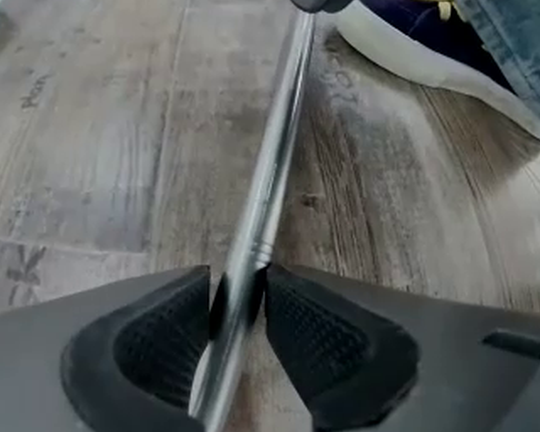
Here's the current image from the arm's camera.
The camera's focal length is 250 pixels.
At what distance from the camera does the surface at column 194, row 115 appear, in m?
0.149m
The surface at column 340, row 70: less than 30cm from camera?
Yep
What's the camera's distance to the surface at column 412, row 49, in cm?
15.6cm
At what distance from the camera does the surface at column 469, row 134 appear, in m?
0.171m
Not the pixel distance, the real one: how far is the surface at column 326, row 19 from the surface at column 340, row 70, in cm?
8.0cm
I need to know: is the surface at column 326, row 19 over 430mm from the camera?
Nope
